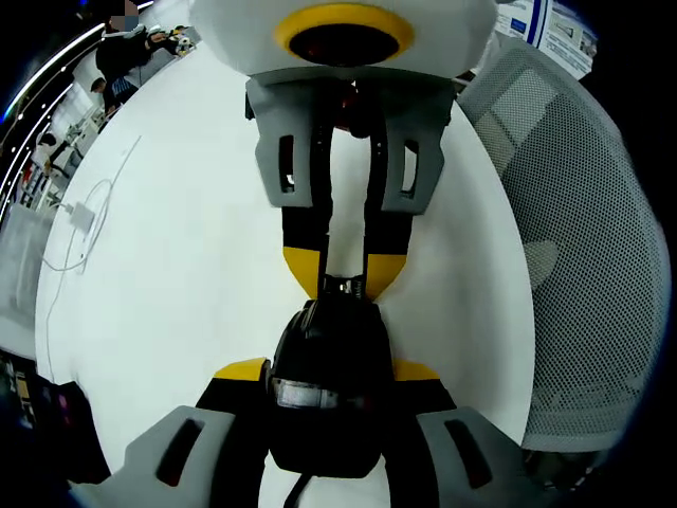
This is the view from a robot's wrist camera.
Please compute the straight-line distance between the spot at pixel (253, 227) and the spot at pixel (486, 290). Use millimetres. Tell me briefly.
205 millimeters
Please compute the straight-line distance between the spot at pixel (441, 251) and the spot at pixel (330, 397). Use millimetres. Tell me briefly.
144 millimeters
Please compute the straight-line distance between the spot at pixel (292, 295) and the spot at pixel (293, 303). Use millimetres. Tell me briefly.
6 millimeters
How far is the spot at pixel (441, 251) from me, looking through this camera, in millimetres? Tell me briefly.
Close to 168 millimeters.
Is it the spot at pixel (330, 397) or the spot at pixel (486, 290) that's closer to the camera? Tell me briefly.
The nearer one is the spot at pixel (330, 397).
